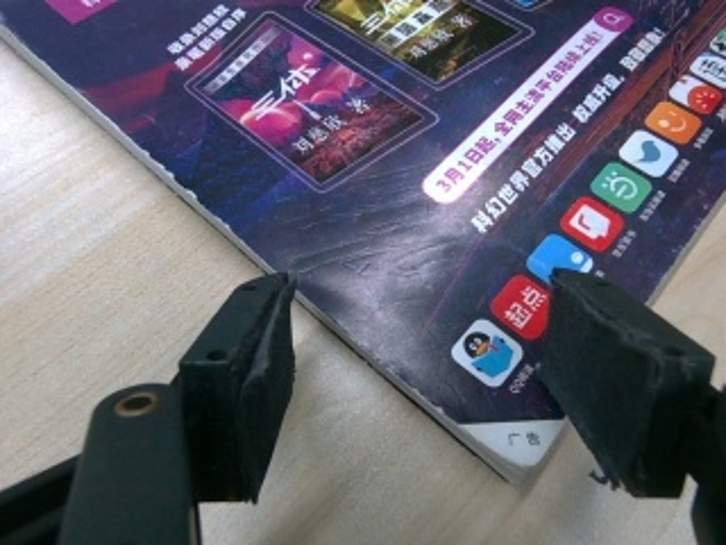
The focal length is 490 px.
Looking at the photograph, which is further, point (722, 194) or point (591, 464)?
point (722, 194)

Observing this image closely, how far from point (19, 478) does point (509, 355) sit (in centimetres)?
10.9

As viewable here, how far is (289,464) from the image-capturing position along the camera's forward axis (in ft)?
0.35

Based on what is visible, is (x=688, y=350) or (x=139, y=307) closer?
(x=688, y=350)

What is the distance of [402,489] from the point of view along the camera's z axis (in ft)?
0.34

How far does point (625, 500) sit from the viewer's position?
100 mm

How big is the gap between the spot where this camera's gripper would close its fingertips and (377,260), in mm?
16

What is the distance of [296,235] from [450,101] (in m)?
0.06

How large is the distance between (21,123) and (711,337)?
0.656ft

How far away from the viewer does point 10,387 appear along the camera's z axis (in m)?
0.12

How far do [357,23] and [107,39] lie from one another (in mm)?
78

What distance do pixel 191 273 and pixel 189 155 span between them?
0.03 metres

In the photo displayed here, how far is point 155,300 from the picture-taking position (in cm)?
12.4

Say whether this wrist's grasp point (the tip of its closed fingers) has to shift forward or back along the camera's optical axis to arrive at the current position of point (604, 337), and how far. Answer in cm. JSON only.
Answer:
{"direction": "back", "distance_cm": 4.0}

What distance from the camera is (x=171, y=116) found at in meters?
0.14

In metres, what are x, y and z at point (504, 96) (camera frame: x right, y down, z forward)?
(0.041, -0.050, 0.140)

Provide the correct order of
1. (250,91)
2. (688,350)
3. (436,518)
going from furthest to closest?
(250,91)
(436,518)
(688,350)

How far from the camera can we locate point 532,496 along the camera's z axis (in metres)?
0.10

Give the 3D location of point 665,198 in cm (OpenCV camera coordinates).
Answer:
(7.8, -1.9, 12.4)

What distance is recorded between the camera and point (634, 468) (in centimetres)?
6.7

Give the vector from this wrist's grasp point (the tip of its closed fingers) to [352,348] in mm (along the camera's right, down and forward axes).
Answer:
(-16, 10, 2)

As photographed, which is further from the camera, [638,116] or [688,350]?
[638,116]

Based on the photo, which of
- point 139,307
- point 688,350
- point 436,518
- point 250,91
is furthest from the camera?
point 250,91

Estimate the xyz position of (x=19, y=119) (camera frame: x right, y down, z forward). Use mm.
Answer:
(-104, -47, 153)

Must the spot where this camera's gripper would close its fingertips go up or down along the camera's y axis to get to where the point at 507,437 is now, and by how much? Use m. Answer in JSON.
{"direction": "down", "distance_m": 0.026}

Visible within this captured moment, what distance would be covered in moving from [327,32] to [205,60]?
1.51 inches

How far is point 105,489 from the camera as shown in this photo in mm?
51
